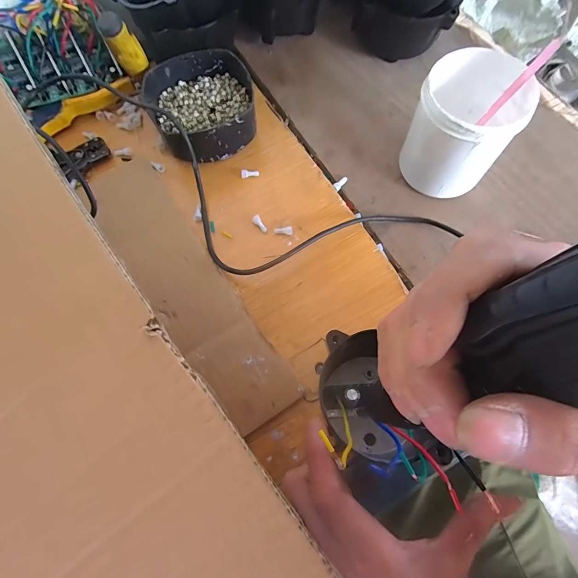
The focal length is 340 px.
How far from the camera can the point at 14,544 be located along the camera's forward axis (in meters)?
0.159

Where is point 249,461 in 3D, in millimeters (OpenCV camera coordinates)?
(-17, 72, 141)

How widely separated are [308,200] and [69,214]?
24.6 centimetres

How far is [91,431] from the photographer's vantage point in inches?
7.66

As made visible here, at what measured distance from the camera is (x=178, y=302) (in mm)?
341

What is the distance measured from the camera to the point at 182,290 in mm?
345

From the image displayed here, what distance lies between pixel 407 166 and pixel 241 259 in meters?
0.207

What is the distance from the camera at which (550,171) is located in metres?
0.383

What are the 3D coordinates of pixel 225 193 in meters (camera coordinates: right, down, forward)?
(-0.073, -0.111, 0.387)

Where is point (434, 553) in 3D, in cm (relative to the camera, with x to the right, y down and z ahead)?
(9.1, 16.6, 21.0)

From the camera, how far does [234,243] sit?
14.32 inches

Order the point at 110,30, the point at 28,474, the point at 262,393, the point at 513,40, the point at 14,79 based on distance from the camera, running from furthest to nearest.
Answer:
the point at 513,40 → the point at 14,79 → the point at 110,30 → the point at 262,393 → the point at 28,474

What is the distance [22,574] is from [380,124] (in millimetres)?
493

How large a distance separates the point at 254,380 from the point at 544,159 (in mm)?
410

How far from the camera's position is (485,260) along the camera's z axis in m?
0.106

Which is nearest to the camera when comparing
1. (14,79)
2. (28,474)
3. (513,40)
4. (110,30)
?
(28,474)

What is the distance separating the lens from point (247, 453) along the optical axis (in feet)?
0.468

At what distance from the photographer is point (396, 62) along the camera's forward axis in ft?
1.467

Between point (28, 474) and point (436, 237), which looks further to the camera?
point (436, 237)

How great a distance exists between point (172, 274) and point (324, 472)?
24.0cm

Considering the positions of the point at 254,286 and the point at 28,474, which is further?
the point at 254,286

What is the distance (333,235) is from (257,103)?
0.215 metres
